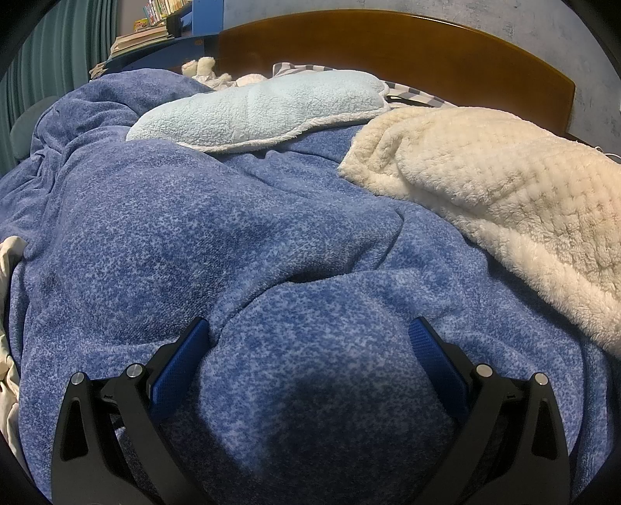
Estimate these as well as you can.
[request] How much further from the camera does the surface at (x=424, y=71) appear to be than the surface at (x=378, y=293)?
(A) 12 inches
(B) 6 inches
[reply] A
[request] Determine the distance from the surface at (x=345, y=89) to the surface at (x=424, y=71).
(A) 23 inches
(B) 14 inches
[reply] B
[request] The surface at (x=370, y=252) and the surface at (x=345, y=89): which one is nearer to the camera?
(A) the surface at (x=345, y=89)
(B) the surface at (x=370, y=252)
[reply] B
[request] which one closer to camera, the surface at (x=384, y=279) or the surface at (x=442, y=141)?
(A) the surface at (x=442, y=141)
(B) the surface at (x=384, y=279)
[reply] B
